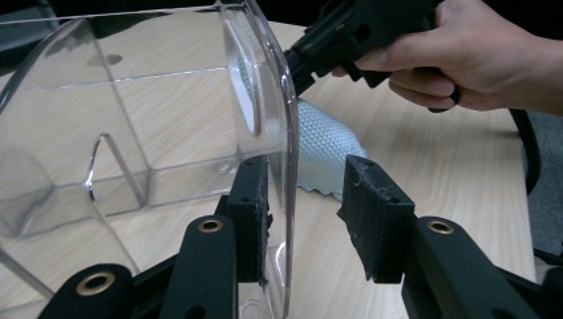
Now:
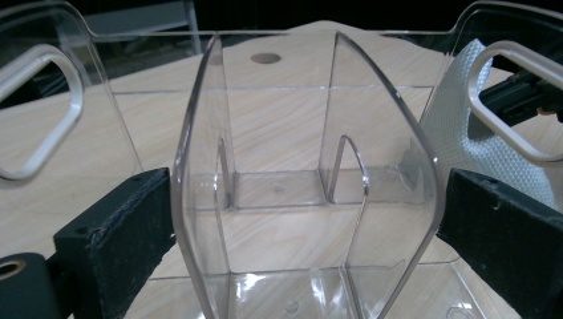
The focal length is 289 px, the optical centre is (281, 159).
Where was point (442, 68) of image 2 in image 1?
[215, 46]
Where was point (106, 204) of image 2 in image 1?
on the gripper
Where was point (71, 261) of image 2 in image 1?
on the gripper
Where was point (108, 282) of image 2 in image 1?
on the gripper
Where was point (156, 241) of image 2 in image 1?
on the gripper
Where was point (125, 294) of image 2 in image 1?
on the gripper
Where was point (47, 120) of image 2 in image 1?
out of view
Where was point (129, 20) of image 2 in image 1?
out of view
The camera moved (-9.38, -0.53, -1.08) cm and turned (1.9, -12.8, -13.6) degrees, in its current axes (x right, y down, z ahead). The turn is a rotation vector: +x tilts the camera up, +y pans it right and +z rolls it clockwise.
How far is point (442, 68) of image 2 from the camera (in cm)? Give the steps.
Match in image 1: (215, 46)
Lens distortion: small
With the camera's turn undone = (215, 46) rotated by (-1.9, 12.8, 13.6) degrees = (307, 54)
Parallax in x = 307 - 442 = -135 px
Pixels from centre = 307 - 281 = 26 px
Depth = (focal length × move right - pixels from centre × move ahead) / parallax = (289 × (-9.38) - 26 × (-1.08)) / (-135) = (-2710.82 - (-28.08)) / (-135) = -2682.74 / (-135) = 19.9 cm
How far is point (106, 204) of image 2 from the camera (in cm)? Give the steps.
Match in image 1: it moves with the camera, so can't triangulate
Estimated depth ≈ 7.0 cm
